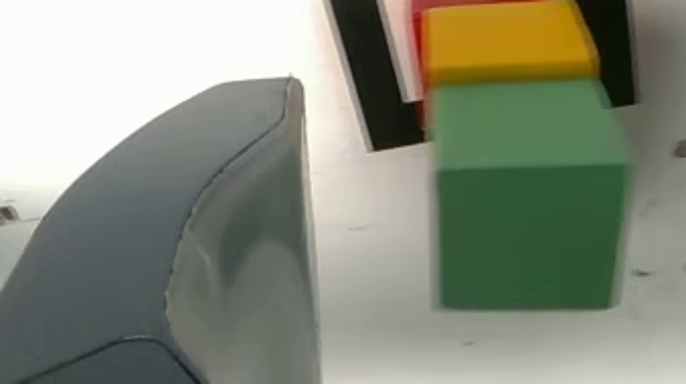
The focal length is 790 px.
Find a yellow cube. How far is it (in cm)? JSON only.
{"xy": [494, 41], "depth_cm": 20.5}
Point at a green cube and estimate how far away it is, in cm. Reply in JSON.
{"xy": [531, 156], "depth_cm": 16.4}
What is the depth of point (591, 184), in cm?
16.2
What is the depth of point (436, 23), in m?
0.220
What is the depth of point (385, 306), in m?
0.347
